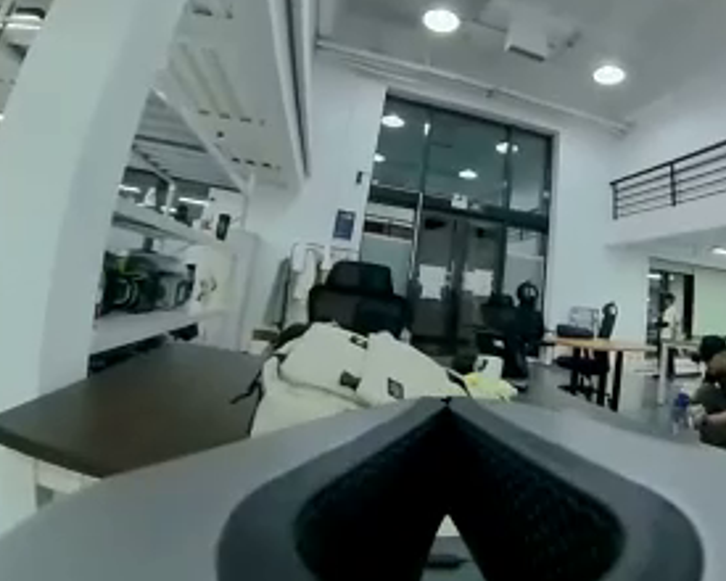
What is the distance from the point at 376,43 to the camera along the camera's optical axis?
5.946 metres

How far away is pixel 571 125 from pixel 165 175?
271.85 inches

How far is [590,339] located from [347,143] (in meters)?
4.643

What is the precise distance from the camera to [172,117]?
1503mm

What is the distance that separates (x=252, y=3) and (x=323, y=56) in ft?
16.326

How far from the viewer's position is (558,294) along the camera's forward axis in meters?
6.339

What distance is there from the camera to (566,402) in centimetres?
104.4

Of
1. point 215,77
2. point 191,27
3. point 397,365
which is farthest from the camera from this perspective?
point 215,77

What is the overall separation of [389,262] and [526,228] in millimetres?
2592

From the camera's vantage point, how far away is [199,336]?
5.117 metres

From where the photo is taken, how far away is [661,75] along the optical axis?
5.065 m

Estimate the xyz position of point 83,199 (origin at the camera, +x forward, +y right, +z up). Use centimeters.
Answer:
(78.6, -61.3, 16.9)

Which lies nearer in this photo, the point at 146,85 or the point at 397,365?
the point at 397,365

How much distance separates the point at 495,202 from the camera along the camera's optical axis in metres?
6.666

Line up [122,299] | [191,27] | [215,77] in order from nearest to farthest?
[122,299]
[191,27]
[215,77]

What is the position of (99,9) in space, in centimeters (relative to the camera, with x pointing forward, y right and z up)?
(71.8, -65.1, 60.5)

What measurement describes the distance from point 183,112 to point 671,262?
25.916ft

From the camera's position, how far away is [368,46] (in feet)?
19.675

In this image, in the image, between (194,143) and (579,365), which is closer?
(194,143)

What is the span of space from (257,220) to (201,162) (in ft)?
13.062

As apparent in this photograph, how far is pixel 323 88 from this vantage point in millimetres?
6080

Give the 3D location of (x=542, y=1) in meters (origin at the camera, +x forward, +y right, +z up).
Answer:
(4.598, 2.647, 4.388)

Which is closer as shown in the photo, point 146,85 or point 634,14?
point 146,85
